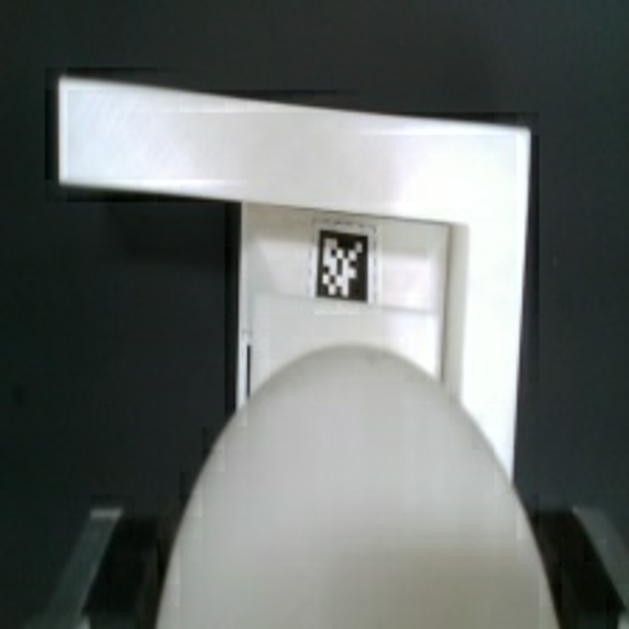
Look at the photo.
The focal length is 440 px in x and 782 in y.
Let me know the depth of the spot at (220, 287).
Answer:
19.4cm.
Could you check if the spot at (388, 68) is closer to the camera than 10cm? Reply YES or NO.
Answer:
NO.
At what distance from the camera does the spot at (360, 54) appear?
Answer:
18.6cm.
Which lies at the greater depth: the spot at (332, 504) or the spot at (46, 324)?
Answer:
The spot at (46, 324).
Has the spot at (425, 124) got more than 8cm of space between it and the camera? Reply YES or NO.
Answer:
YES.
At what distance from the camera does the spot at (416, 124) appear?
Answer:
15.8cm.
